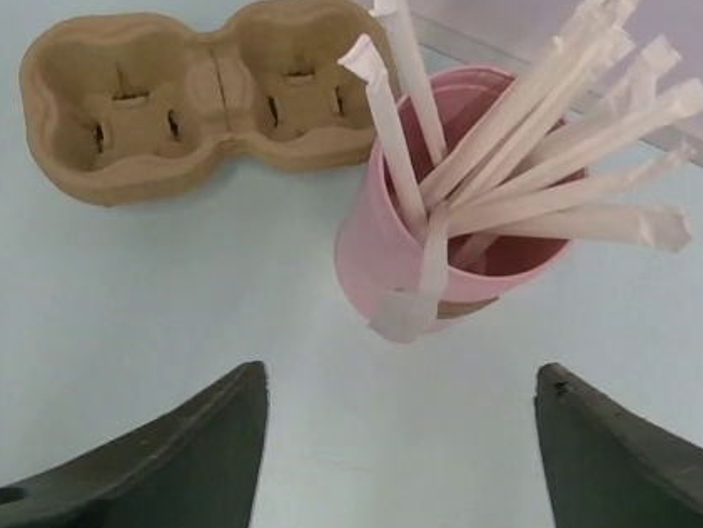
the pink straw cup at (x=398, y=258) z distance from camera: 31.8cm.
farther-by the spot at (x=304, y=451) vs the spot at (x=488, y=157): 6.4cm.
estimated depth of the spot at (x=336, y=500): 39.8cm.
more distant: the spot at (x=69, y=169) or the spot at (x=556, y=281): The spot at (x=556, y=281).
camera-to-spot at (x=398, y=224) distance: 29.1cm.
